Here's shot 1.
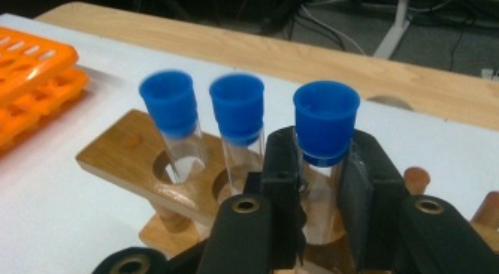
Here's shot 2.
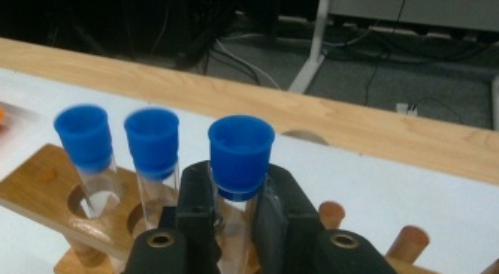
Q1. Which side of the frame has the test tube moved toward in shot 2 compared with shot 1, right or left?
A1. left

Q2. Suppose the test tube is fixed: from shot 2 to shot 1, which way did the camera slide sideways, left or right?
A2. left

